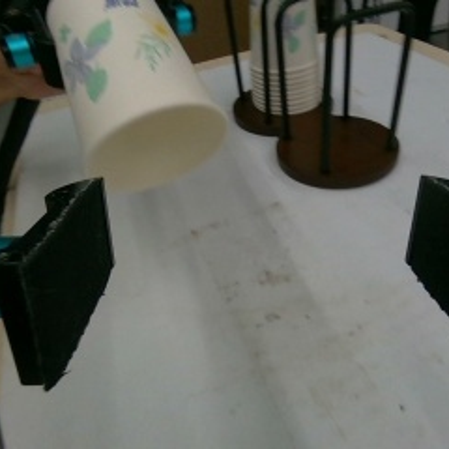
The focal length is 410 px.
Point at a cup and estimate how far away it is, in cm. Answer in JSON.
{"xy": [150, 118], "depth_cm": 15.6}
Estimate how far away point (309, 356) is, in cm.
22.4
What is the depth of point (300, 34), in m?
0.368
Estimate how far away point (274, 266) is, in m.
0.278
